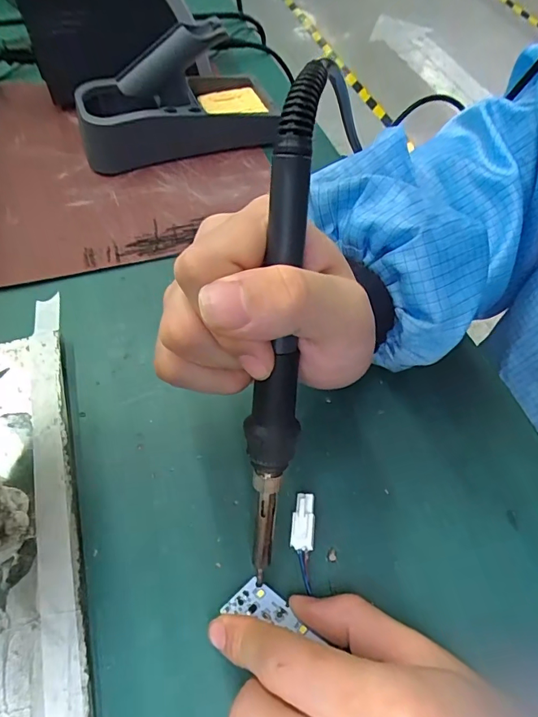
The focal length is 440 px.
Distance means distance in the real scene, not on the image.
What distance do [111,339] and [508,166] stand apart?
0.910 feet

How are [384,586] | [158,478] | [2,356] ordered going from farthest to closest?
[2,356]
[158,478]
[384,586]

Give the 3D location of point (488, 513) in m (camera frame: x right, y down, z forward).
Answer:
(0.117, 0.083, 0.236)

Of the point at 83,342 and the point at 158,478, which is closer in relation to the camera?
the point at 158,478

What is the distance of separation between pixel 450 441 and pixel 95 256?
0.889 feet

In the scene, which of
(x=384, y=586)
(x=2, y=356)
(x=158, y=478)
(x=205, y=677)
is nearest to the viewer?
(x=205, y=677)

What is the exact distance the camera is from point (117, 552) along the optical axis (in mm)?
217

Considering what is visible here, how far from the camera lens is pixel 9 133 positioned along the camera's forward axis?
0.421m

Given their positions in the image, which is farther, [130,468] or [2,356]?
[2,356]

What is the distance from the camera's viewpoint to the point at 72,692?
0.184 m

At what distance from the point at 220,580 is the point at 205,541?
0.020m

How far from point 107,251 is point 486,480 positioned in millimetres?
292

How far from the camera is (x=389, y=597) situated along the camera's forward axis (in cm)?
21.0

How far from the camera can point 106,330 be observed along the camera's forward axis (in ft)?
0.952

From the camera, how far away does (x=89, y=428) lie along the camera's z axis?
254 millimetres

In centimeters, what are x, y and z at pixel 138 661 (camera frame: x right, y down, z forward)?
(-5.7, 13.2, 19.2)

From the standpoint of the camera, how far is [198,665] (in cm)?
19.3

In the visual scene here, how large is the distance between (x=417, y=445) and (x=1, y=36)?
0.512m

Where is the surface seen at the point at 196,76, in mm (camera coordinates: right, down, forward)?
(-65, -256, 401)

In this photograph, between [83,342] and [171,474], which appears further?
[83,342]

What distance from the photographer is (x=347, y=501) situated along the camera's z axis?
9.22 inches

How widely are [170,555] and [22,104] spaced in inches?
18.65

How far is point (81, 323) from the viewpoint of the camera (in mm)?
293
